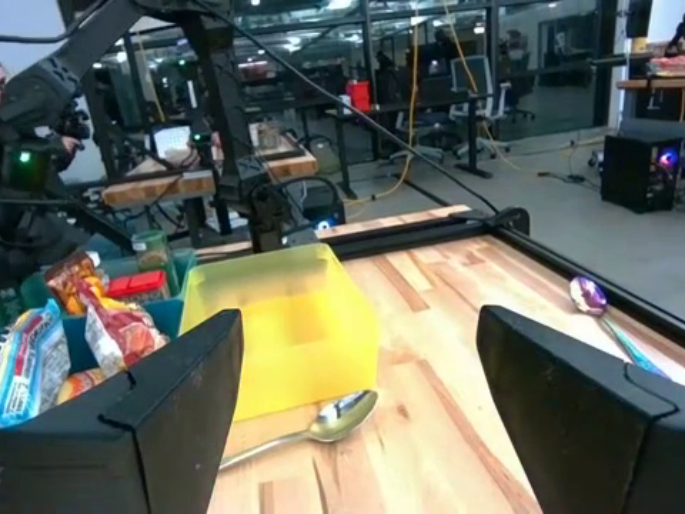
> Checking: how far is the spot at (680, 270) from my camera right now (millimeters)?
2587 mm
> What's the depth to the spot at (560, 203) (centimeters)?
377.7 cm
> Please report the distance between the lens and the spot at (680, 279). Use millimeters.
2502 mm
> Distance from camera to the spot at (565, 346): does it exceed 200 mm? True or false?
false
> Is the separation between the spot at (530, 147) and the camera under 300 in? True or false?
true
